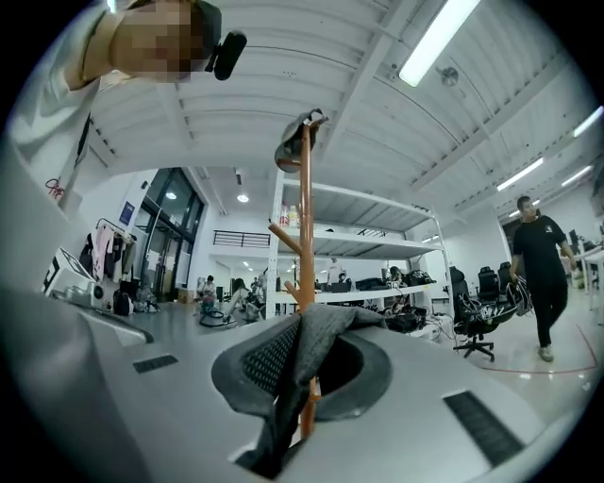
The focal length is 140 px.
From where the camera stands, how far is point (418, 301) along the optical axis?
169.7 centimetres

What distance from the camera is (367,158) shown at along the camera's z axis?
1.890 meters

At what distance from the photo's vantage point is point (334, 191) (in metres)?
1.130

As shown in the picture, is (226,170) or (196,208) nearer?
(226,170)

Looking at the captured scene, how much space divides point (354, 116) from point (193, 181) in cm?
534.1

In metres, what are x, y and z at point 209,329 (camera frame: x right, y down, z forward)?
(-1.670, 1.541, 2.010)

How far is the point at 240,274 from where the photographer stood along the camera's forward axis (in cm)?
589.4

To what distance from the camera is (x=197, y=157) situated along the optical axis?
4.855ft

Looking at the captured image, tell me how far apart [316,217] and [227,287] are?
595.7cm

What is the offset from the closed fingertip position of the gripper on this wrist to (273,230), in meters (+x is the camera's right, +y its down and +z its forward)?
(-0.056, -0.077, 0.174)

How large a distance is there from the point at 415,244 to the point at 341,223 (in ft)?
2.840

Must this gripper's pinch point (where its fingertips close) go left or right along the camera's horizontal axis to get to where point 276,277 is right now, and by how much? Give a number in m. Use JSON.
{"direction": "left", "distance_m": 0.160}

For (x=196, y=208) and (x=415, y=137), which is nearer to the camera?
(x=415, y=137)

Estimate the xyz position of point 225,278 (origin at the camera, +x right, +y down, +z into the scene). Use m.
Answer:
(-3.585, 1.638, 5.838)

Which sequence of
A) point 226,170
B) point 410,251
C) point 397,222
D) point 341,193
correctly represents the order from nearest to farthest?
point 341,193, point 410,251, point 397,222, point 226,170

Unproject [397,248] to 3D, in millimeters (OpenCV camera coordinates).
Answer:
(920, 60, 1263)

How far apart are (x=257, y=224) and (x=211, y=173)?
282.4cm

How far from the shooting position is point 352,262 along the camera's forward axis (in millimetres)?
3758

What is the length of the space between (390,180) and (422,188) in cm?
66.0

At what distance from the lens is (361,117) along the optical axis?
1.289 meters

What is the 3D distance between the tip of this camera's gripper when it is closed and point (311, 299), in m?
0.185

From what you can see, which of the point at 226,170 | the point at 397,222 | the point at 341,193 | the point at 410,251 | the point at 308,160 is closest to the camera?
the point at 308,160

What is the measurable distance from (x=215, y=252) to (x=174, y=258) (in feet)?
6.286

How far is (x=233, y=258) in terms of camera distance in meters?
5.825

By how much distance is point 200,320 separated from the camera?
239.7 centimetres

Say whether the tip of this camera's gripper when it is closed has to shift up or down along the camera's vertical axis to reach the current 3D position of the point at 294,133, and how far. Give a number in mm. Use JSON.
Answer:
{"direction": "up", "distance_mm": 422}

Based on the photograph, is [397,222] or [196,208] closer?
[397,222]
